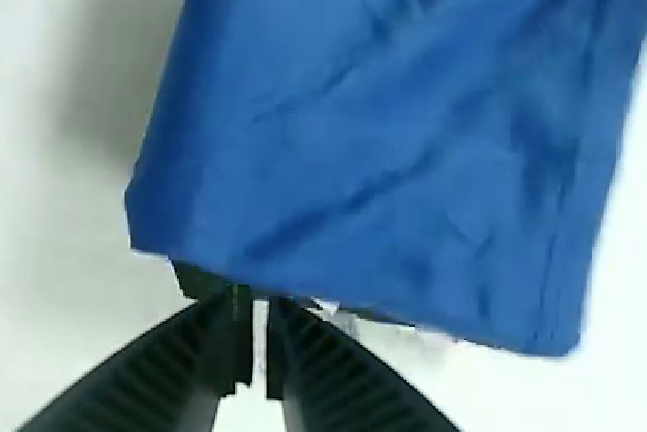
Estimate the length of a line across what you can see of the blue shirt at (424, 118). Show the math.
Physical span ≈ 18.0 cm
Edge pixels: (171, 46), (614, 173)
Span in pixels = √((614 − 171)² + (173 − 46)²) = 461 px
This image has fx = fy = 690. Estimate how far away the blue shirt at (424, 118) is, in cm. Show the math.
Distance = focal length × physical span ÷ span in pixels = 690 × 18.0 ÷ 461 = 26.9 cm
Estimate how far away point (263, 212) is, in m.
0.241
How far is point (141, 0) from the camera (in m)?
0.296
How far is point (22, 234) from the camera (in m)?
0.284
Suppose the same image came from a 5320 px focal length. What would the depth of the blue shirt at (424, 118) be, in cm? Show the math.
Distance = focal length × physical span ÷ span in pixels = 5320 × 18.0 ÷ 461 = 207.7 cm
